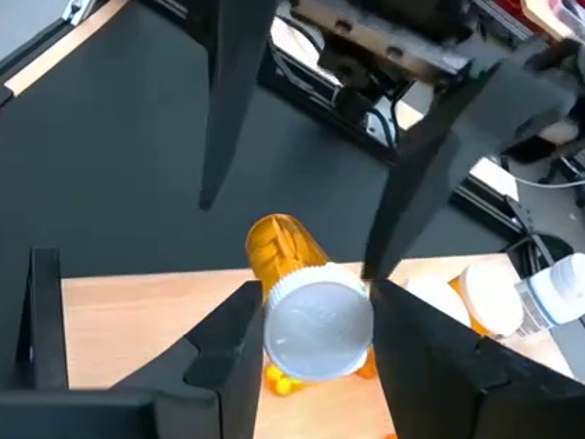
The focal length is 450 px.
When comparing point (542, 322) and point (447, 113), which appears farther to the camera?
point (542, 322)

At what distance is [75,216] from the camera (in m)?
0.394

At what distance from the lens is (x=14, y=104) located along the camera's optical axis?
421 mm

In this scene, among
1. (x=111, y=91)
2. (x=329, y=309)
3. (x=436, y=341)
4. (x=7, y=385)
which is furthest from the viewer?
(x=111, y=91)

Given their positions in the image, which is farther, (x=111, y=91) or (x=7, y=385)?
(x=111, y=91)

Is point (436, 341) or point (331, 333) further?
point (331, 333)

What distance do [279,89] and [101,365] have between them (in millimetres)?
512

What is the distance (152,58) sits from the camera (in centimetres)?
55.5

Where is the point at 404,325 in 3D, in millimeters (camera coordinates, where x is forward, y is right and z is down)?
(83, 20, 19)

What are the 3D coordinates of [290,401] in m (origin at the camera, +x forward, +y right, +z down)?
(0.246, -0.001, 0.100)

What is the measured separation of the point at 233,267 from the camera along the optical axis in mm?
454

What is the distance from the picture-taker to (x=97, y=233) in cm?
39.6

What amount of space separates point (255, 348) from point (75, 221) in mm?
358

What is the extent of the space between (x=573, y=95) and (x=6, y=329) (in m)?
0.369

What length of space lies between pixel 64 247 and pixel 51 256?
0.686 feet

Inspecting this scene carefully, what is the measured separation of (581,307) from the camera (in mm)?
312

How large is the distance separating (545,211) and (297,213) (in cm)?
265.2

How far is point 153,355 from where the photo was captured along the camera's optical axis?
222mm

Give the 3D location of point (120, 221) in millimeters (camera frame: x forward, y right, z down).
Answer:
(414, -162, 2)

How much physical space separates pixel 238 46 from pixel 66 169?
34.2 cm

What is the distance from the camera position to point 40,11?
1611mm

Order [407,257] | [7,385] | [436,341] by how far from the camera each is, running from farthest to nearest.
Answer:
[407,257] > [7,385] > [436,341]

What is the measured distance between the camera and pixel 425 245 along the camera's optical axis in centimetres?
62.4
